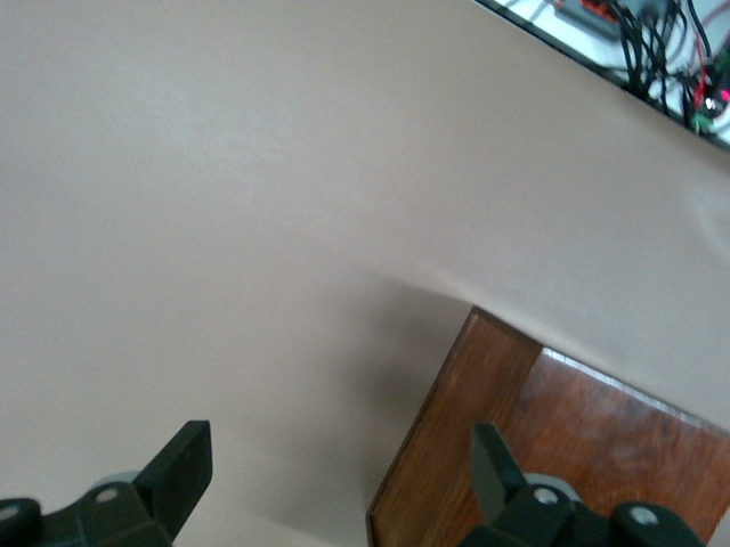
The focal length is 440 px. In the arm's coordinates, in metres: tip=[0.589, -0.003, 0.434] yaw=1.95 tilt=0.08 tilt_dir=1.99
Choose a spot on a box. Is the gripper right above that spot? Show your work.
Box: pixel (570, 456)
Where the gripper would land: (335, 297)
Gap right in the image ≈ 0.222 m
Gap up in the image ≈ -0.136 m
Image right, in the arm's axes = (cos(yaw), sin(yaw)) = (cos(1.95), sin(1.95)) = (-0.370, 0.929)
Image up, in the arm's axes = (-sin(yaw), cos(yaw)) = (-0.929, -0.370)
Move = gap right × image right + gap up × image up = 0.222 × (-0.370, 0.929) + (-0.136) × (-0.929, -0.370) = (0.044, 0.257) m
Target = tip + move = (0.589, -0.003) + (0.044, 0.257) = (0.633, 0.254) m
Distance to move = √(0.044² + 0.257²) = 0.261 m
Lined up (within 0.02 m)? 0.261 ≥ 0.02, so no
